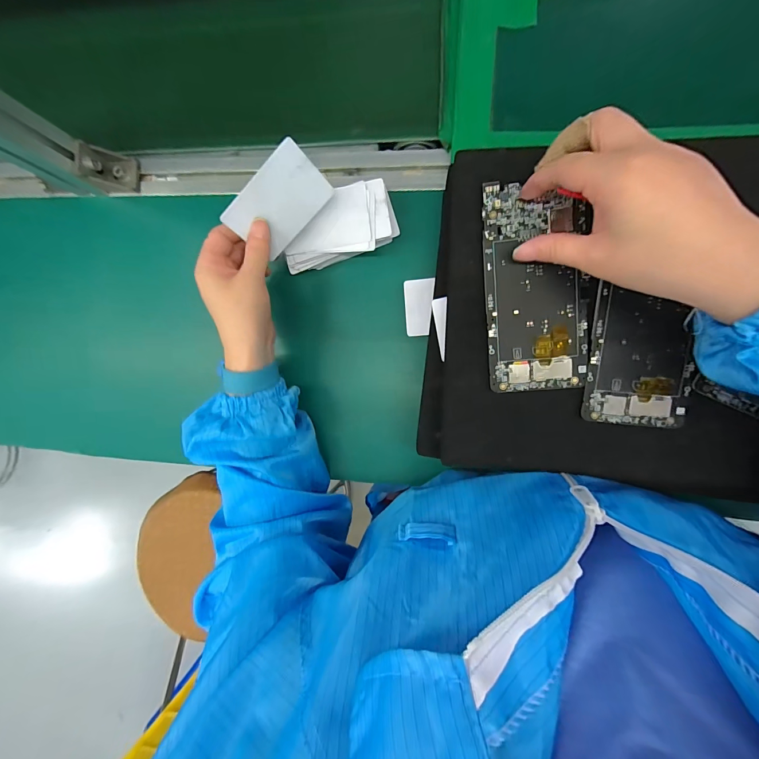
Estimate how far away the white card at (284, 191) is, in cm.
29.7
